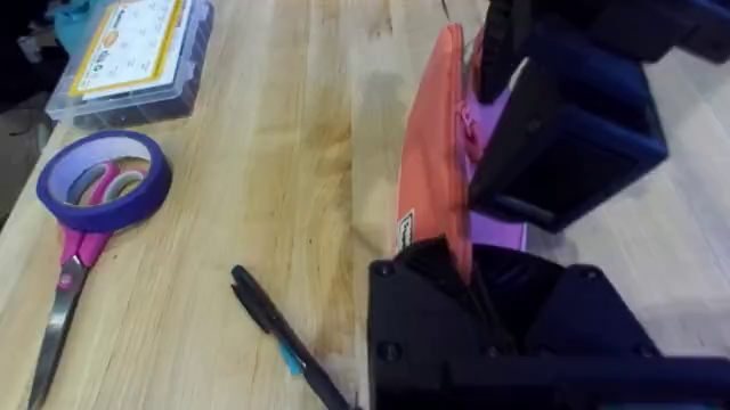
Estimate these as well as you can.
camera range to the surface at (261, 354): 27.2 centimetres.
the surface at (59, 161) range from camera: 34.9 centimetres.
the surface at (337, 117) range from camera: 37.9 centimetres.
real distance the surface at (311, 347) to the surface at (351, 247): 7.5 centimetres.
